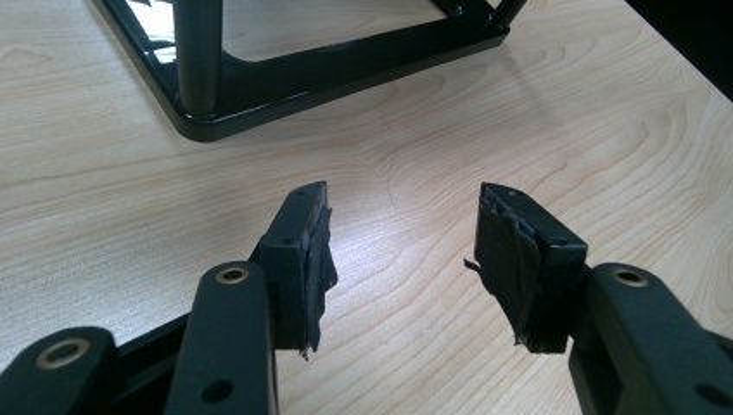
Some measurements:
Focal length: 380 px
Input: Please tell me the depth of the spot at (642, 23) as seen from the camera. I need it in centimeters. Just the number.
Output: 45.1
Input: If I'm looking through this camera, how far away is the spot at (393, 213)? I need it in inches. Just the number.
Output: 7.4
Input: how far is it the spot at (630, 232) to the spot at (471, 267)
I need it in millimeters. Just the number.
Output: 137
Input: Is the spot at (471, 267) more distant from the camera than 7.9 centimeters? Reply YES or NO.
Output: YES
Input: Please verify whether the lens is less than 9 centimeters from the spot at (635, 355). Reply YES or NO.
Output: YES
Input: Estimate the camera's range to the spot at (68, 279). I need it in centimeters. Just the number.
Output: 12.7
